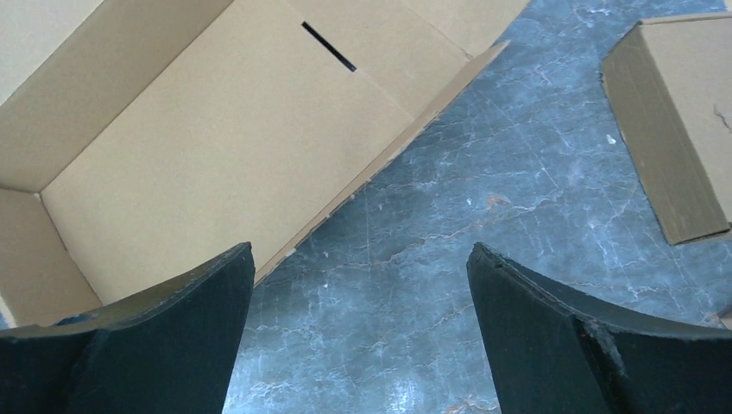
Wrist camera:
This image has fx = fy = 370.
- the box at (x=666, y=66) side-to-side offset relative to the gripper: 9.4 inches to the right
- camera-to-box at (x=666, y=66) distance: 11.5 inches
